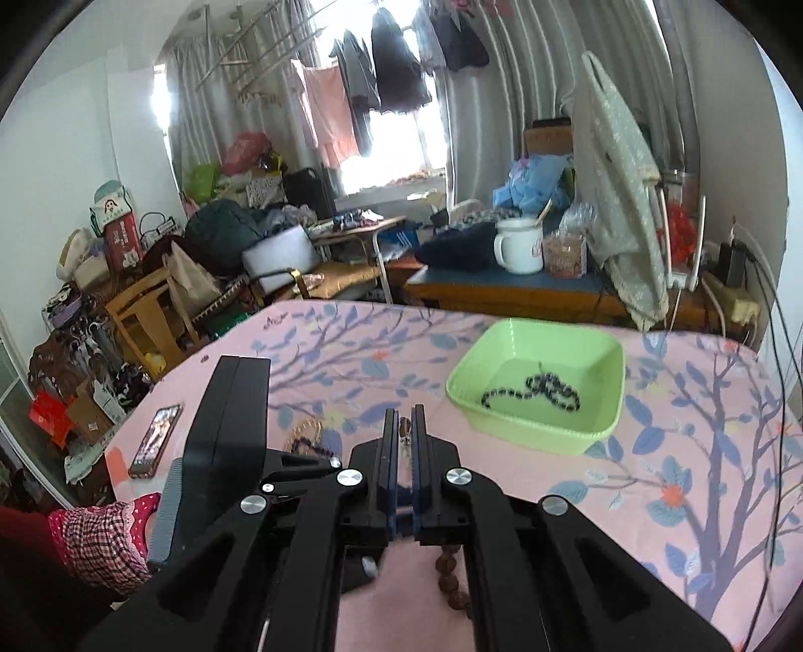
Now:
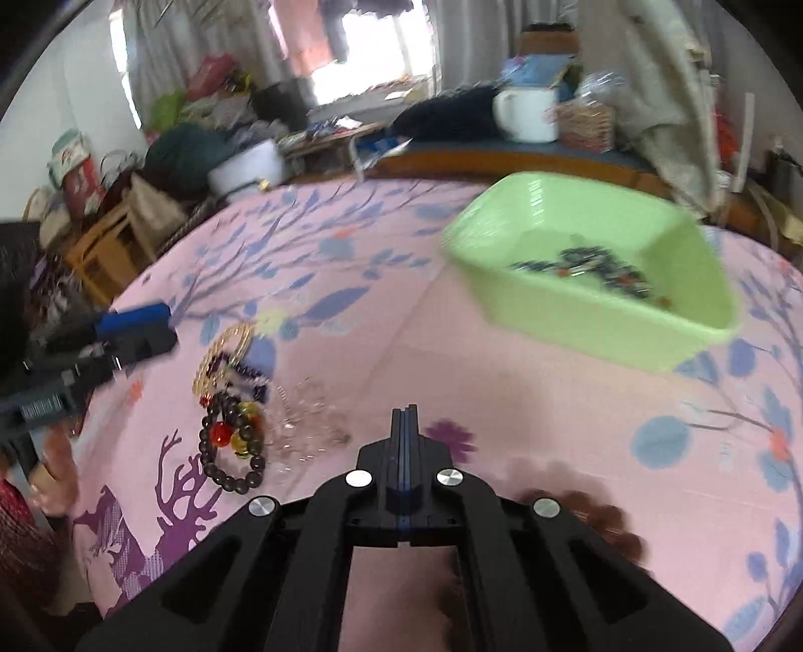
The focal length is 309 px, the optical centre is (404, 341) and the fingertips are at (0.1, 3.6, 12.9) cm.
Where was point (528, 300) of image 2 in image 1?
[493, 422]
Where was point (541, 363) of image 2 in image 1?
[499, 454]
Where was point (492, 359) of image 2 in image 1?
[472, 452]
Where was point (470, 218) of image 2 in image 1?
[464, 363]
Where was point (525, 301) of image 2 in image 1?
[492, 422]
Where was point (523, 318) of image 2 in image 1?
[490, 429]
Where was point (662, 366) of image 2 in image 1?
[575, 452]
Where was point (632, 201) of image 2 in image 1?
[582, 334]
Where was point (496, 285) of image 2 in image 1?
[475, 413]
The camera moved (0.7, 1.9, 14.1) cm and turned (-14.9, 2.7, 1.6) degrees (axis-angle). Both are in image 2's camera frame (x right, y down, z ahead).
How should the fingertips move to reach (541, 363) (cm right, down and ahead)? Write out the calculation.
Same point in image 1: (499, 454)
Lens distortion: too large to triangulate
Depth by eye ≈ 15.4 cm
Right of the camera ≈ 7.4 cm
Down from the camera ≈ 1.2 cm
From the fingertips = (right, down, depth) - fingertips = (7.4, 1.2, 15.4) - (0.1, 3.6, 12.9) = (7.3, -2.4, 2.5) cm
Between the fingers? no
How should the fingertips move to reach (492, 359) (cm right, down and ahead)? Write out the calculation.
Same point in image 1: (472, 452)
Lens distortion: too large to triangulate
Depth by eye ≈ 16.4 cm
Right of the camera = (x - centre x) * depth / focal length = (492 - 404) * 16.4 / 309 = 4.7 cm
Down from the camera = (y - centre y) * depth / focal length = (359 - 341) * 16.4 / 309 = 1.0 cm
From the fingertips = (right, down, depth) - fingertips = (4.7, 1.0, 16.4) - (0.1, 3.6, 12.9) = (4.6, -2.6, 3.5) cm
Between the fingers? no
